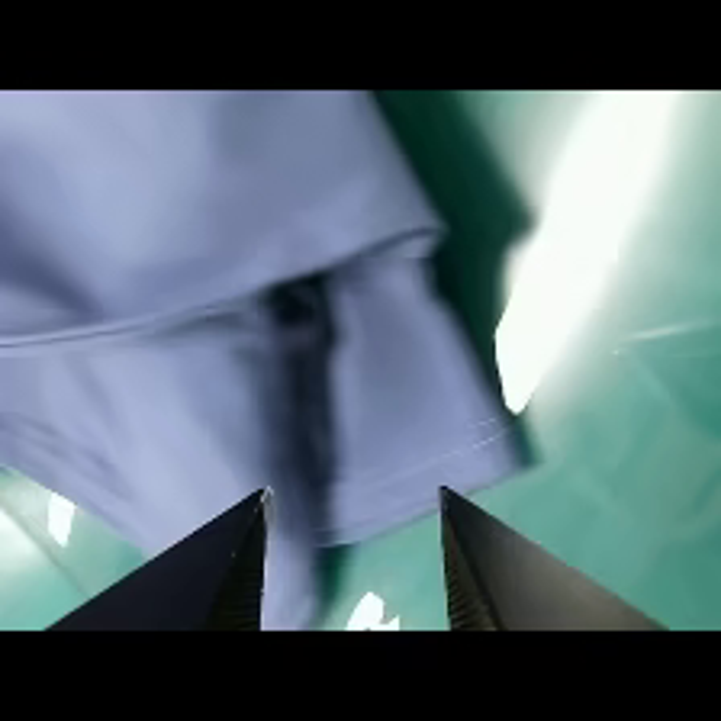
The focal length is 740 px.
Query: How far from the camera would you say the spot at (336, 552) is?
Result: 12.7 in
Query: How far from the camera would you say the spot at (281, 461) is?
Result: 12.0 in
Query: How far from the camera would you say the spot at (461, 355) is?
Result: 10.3 in
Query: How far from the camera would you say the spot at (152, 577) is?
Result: 4.7 in
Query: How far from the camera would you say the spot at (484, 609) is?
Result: 5.3 in
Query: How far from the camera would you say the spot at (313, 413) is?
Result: 11.5 in
